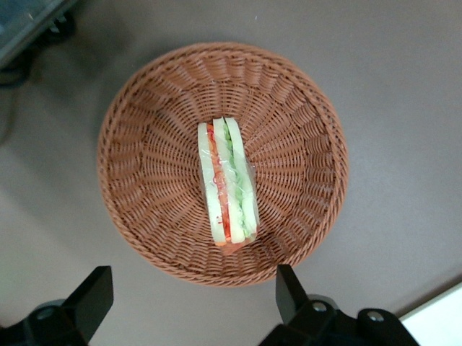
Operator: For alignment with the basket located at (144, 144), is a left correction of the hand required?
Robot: Yes
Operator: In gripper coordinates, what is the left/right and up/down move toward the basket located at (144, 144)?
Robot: 0.102 m to the left; 0.060 m up
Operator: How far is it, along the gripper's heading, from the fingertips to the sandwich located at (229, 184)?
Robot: About 0.128 m
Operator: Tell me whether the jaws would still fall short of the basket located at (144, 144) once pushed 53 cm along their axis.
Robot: No
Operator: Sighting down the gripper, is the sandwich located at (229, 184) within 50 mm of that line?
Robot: Yes
